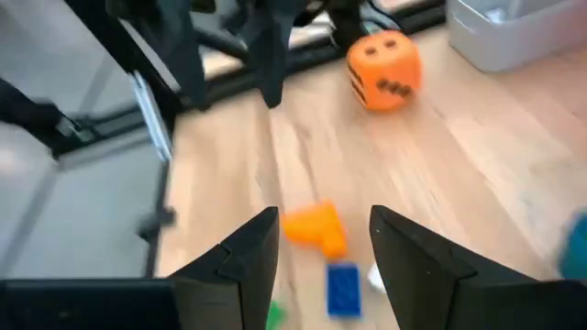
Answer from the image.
The off-center distance of the blue brick at (343, 288) from the gripper centerline is 0.036 metres right.
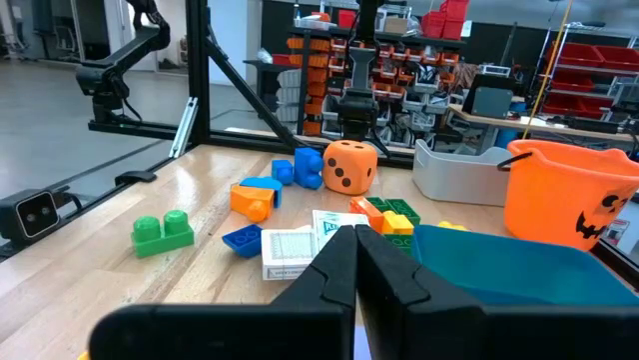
The off-center distance of the small green brick at (380, 204) from the gripper centerline is 0.082 metres right.
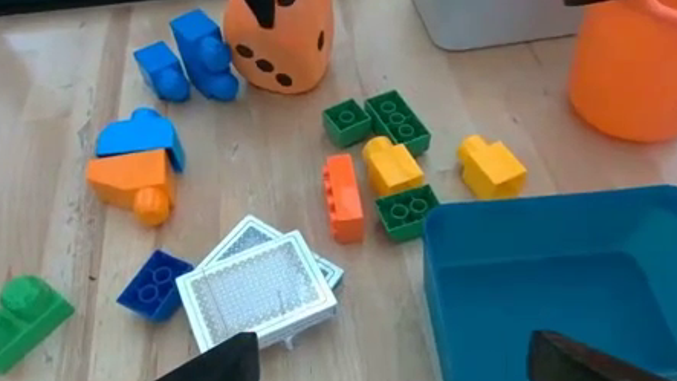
The off-center distance of the bucket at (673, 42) from the gripper centerline is 0.212 metres right.
